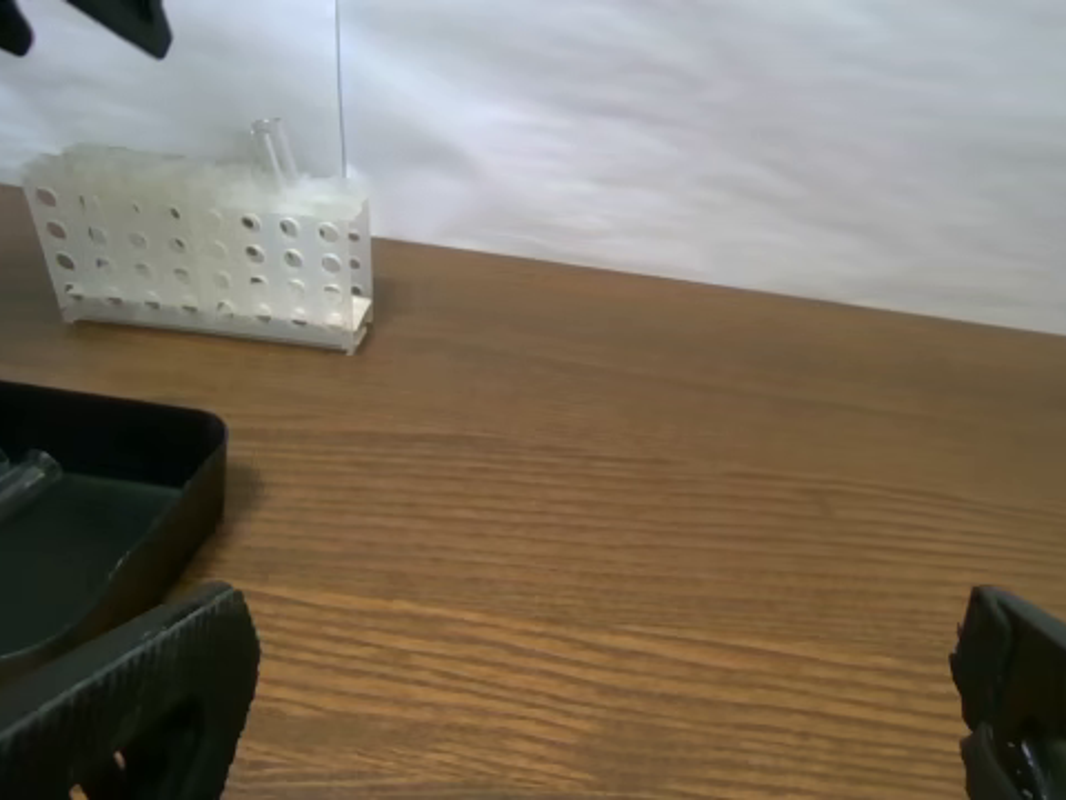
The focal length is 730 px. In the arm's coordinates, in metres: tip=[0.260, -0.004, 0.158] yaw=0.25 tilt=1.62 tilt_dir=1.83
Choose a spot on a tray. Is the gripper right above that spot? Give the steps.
Tray: at (32, 545)
Going straight down, the gripper lands: below the image
Error right in the image ≈ -0.228 m
Error up in the image ≈ 0.140 m
Image right, in the arm's axes = (cos(yaw), sin(yaw)) = (cos(0.25), sin(0.25)) = (0.969, 0.247)
Image up, in the arm's axes = (-sin(yaw), cos(yaw)) = (-0.247, 0.969)
Move = error right × image right + error up × image up = -0.228 × (0.969, 0.247) + 0.140 × (-0.247, 0.969) = (-0.256, 0.079) m
Goal = tip + move = (0.260, -0.004) + (-0.256, 0.079) = (0.004, 0.075) m
Distance to move = √((-0.256)² + 0.079²) = 0.268 m
Lined up (within 0.02 m)? 0.268 ≥ 0.02, so no
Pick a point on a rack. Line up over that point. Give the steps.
Rack: at (205, 252)
Going straight down, the gripper lands: below the image
Error right in the image ≈ -0.248 m
Error up in the image ≈ 0.327 m
Image right, in the arm's axes = (cos(yaw), sin(yaw)) = (cos(0.25), sin(0.25)) = (0.969, 0.247)
Image up, in the arm's axes = (-sin(yaw), cos(yaw)) = (-0.247, 0.969)
Move = error right × image right + error up × image up = -0.248 × (0.969, 0.247) + 0.327 × (-0.247, 0.969) = (-0.321, 0.256) m
Goal = tip + move = (0.260, -0.004) + (-0.321, 0.256) = (-0.061, 0.252) m
Distance to move = √((-0.321)² + 0.256²) = 0.411 m
Lined up to begin with (within 0.02 m)? 0.411 ≥ 0.02, so no
